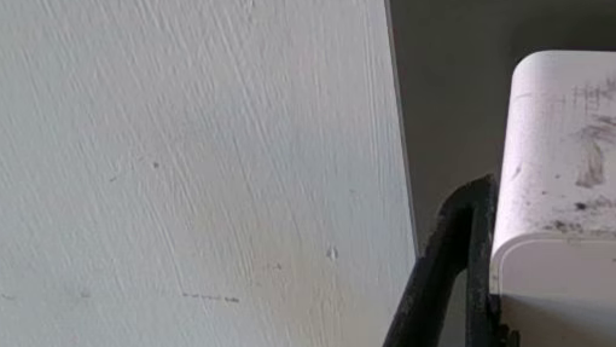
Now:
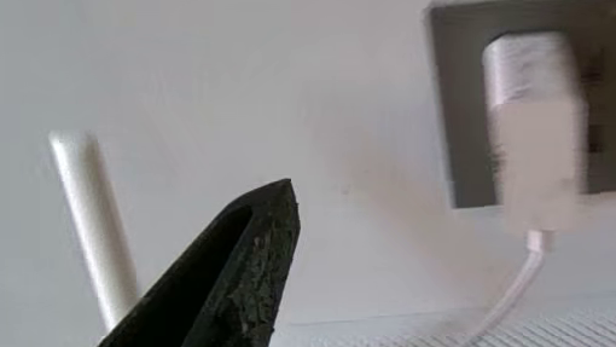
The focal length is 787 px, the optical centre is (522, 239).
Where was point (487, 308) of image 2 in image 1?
out of view
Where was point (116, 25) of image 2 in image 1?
out of view
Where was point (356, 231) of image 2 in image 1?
out of view
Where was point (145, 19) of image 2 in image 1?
out of view
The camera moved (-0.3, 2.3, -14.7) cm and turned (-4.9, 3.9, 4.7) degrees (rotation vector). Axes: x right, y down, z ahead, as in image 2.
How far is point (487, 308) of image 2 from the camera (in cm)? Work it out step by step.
In image 1: out of view, so can't triangulate
Depth by eye ≈ 35.4 cm
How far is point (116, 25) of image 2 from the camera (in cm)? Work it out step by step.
In image 1: out of view, so can't triangulate
Depth by eye ≈ 26.9 cm
